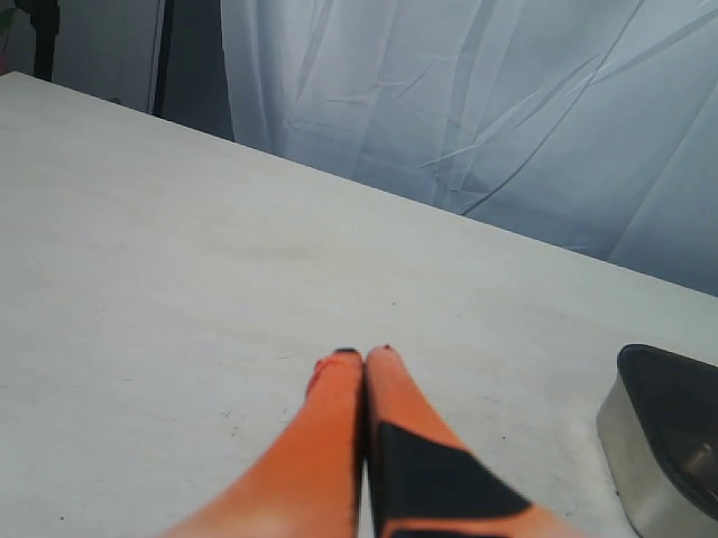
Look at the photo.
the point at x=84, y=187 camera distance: 0.49 m.
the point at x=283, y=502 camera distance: 0.06 m.
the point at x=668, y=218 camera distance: 0.74 m.
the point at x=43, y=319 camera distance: 0.36 m.
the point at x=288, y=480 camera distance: 0.07 m.
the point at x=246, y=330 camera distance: 0.41 m.
